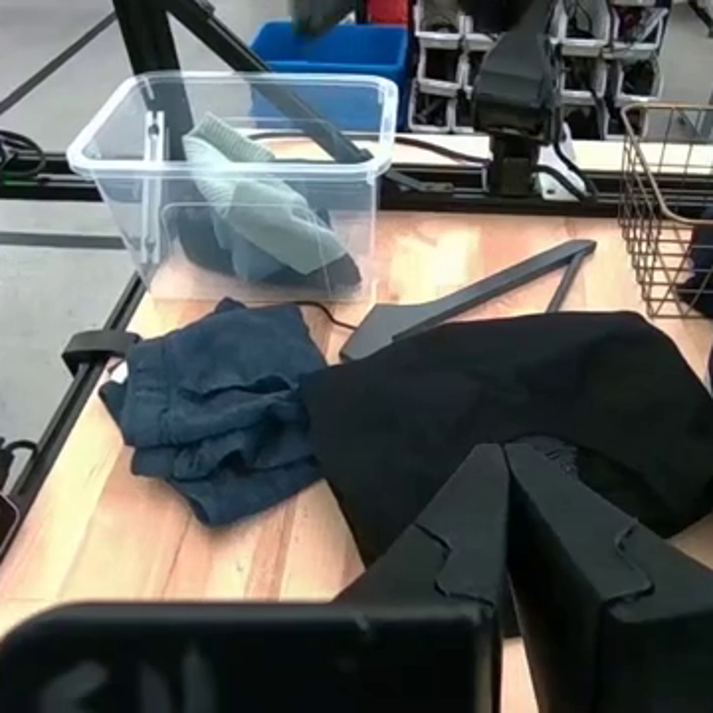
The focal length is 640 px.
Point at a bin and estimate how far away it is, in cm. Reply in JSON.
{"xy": [242, 208], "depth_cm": 52.8}
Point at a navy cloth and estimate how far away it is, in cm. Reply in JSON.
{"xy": [206, 408], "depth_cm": 45.3}
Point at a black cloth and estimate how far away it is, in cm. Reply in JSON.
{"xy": [577, 377], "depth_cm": 46.9}
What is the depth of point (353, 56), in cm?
240.8
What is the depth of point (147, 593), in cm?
40.4
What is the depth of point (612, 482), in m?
0.433
